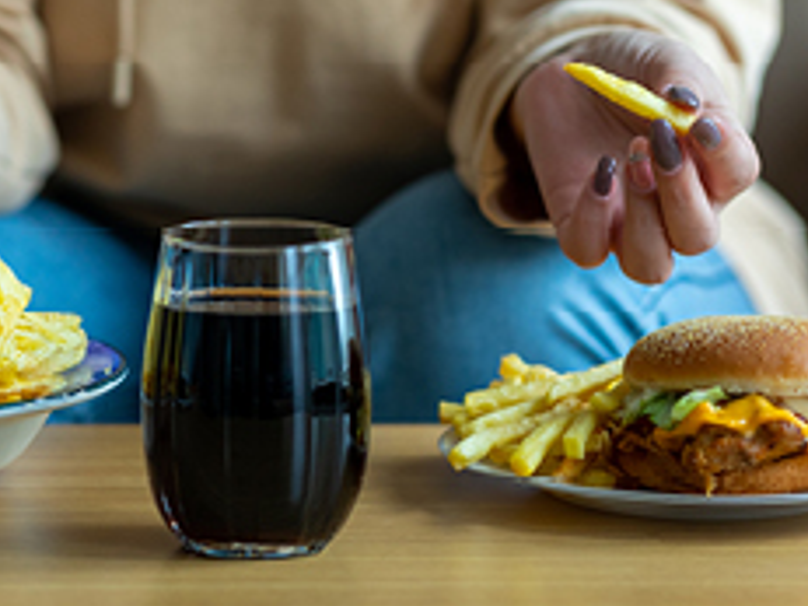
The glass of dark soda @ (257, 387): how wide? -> My estimate is 8 centimeters.
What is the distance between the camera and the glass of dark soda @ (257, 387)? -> It's 81 centimeters away.
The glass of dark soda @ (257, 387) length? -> around 12 centimeters
